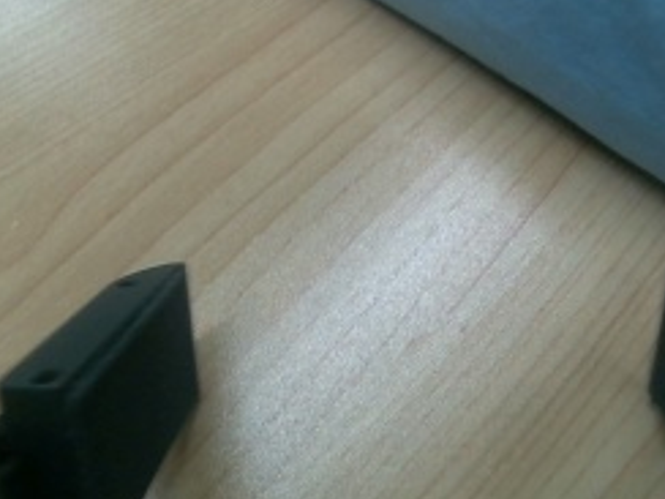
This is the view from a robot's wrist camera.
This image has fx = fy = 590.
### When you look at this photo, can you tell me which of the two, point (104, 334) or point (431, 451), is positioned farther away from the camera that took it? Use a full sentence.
Comparing point (104, 334) with point (431, 451), the object at greater depth is point (431, 451).

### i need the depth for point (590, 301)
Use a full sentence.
The distance between the lens and point (590, 301) is 107 mm.

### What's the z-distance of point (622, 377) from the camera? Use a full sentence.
The z-distance from the camera to point (622, 377) is 100 mm.

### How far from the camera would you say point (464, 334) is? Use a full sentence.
The range from the camera to point (464, 334) is 106 mm.

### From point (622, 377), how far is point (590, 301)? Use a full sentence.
The segment joining point (622, 377) and point (590, 301) has a length of 15 mm.

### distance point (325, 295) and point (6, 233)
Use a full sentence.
In the real scene, point (325, 295) and point (6, 233) are separated by 66 mm, point to point.

